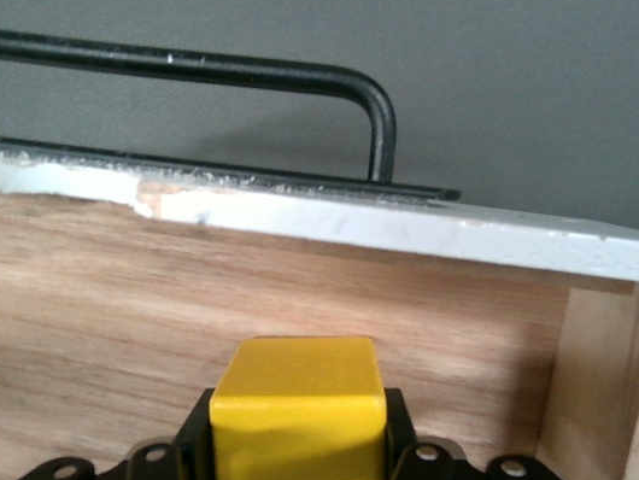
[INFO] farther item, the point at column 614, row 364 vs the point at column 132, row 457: the point at column 614, row 364
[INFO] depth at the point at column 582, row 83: 268 mm
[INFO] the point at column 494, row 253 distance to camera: 101 mm
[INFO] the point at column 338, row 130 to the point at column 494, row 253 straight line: 194 mm
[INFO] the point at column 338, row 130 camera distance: 281 mm
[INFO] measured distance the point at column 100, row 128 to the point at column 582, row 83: 288 mm
